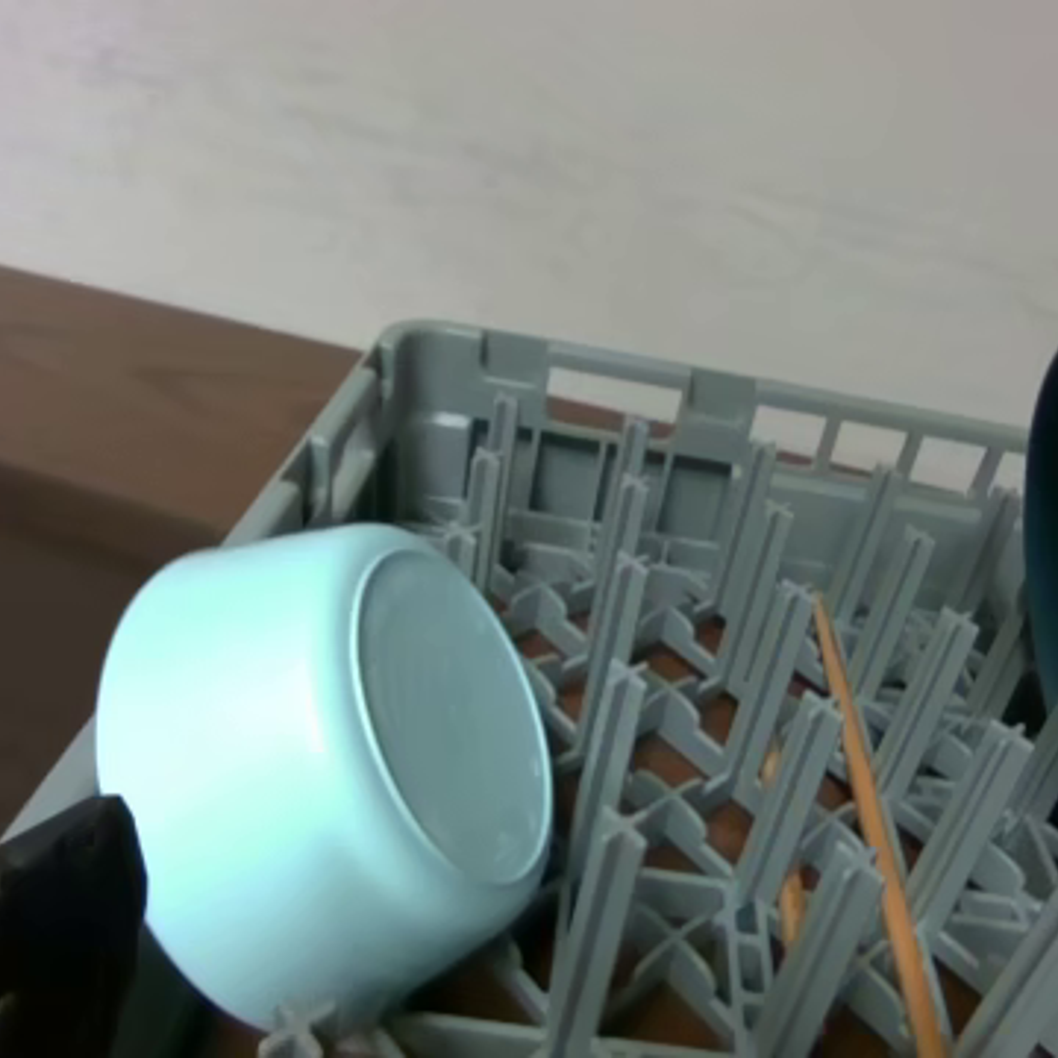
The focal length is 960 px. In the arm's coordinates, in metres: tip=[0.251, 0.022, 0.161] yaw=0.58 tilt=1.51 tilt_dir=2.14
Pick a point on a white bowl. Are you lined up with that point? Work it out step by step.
White bowl: pixel (324, 753)
Where the gripper would land if lowered straight down: below the picture
Error right in the picture ≈ -0.049 m
Error up in the picture ≈ 0.071 m
Picture right, in the arm's axes = (cos(yaw), sin(yaw)) = (cos(0.58), sin(0.58)) = (0.836, 0.548)
Picture up, in the arm's axes = (-sin(yaw), cos(yaw)) = (-0.548, 0.836)
Move = error right × picture right + error up × picture up = -0.049 × (0.836, 0.548) + 0.071 × (-0.548, 0.836) = (-0.080, 0.033) m
Target = tip + move = (0.251, 0.022) + (-0.080, 0.033) = (0.171, 0.055) m
Length of the move = √((-0.080)² + 0.033²) = 0.087 m
Lined up (within 0.02 m)? 0.087 ≥ 0.02, so no
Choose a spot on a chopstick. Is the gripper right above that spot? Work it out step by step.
Chopstick: pixel (912, 971)
Where the gripper would land if lowered straight down: below the picture
Error right in the picture ≈ 0.106 m
Error up in the picture ≈ 0.111 m
Picture right, in the arm's axes = (cos(yaw), sin(yaw)) = (cos(0.58), sin(0.58)) = (0.836, 0.548)
Picture up, in the arm's axes = (-sin(yaw), cos(yaw)) = (-0.548, 0.836)
Move = error right × picture right + error up × picture up = 0.106 × (0.836, 0.548) + 0.111 × (-0.548, 0.836) = (0.028, 0.151) m
Target = tip + move = (0.251, 0.022) + (0.028, 0.151) = (0.279, 0.173) m
Length of the move = √(0.028² + 0.151²) = 0.154 m
Lined up (within 0.02 m)? 0.154 ≥ 0.02, so no
